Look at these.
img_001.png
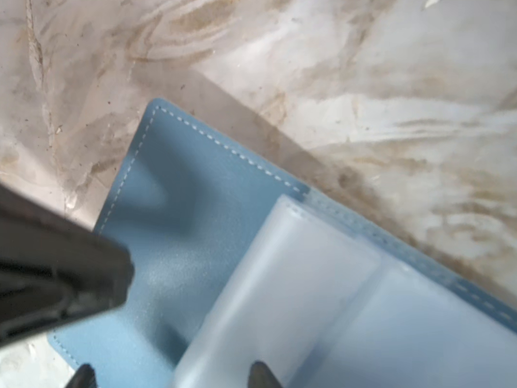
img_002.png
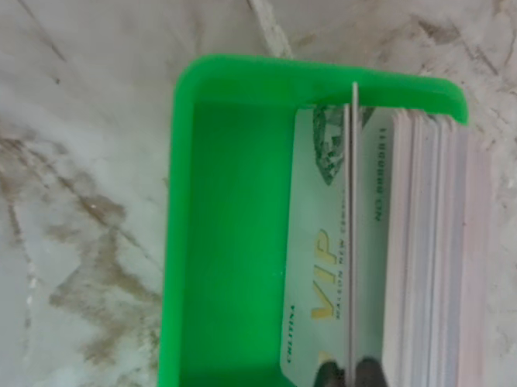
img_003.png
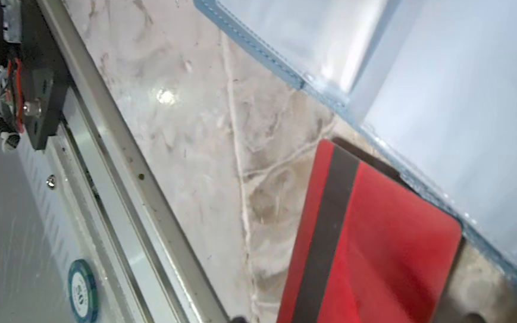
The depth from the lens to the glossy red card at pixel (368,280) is 12.6 cm.
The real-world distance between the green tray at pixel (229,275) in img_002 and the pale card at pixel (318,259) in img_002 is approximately 3.2 cm.
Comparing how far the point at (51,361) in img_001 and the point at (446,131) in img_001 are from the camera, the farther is the point at (51,361) in img_001.
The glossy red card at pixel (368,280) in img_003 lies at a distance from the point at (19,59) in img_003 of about 32.1 cm.
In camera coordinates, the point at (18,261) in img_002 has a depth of 16.6 cm.
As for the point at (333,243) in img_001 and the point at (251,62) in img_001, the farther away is the point at (251,62) in img_001.
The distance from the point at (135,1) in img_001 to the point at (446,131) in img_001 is 12.7 cm.
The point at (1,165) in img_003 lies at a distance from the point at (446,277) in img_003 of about 44.1 cm.
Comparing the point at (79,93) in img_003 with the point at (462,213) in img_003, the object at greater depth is the point at (79,93) in img_003.
